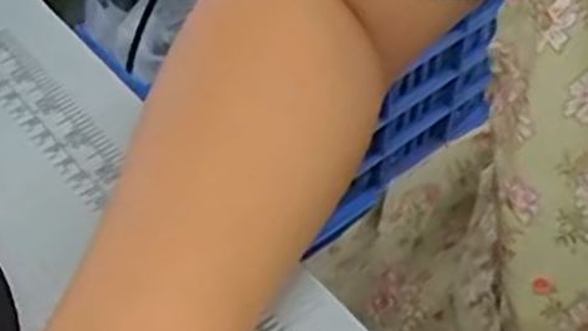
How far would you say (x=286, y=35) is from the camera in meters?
0.319

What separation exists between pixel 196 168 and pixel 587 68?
132 mm

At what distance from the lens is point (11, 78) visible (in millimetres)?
405

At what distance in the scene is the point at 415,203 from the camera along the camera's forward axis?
524 mm

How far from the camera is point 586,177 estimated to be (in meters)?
0.312

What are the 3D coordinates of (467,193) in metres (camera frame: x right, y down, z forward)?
(0.105, 0.017, 0.545)

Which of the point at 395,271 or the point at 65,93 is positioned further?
the point at 395,271

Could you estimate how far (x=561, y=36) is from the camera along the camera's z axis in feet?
0.940

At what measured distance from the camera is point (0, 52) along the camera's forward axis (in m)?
0.415

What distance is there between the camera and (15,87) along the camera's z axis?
1.318 ft

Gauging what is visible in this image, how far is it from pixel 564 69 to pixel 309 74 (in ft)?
0.284

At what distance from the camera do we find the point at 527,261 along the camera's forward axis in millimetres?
332

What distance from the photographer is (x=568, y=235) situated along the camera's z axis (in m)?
0.323

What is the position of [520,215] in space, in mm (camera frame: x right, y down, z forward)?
(82, 18, 325)

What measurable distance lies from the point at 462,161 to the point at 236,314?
29.0 cm

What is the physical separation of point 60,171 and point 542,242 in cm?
19.6

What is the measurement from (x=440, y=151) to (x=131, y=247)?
29.5 cm

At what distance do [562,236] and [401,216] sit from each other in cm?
20.0

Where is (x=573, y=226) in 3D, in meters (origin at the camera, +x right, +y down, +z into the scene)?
(0.100, 0.022, 0.322)
